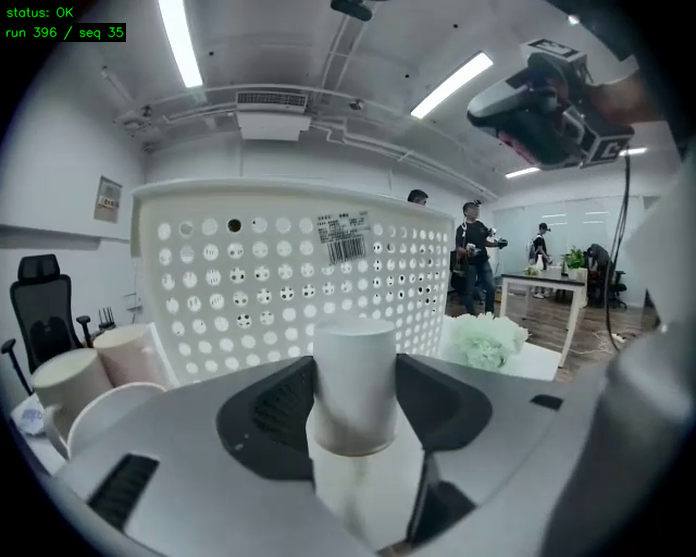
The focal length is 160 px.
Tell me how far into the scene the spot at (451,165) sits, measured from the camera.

327 cm

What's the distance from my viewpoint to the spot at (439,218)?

18 cm

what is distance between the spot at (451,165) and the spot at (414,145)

120 cm

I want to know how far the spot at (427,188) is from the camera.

326 cm

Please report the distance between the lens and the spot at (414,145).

288 cm

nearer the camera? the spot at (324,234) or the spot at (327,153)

the spot at (324,234)

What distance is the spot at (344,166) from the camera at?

258 cm

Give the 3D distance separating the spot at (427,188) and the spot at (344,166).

197 cm

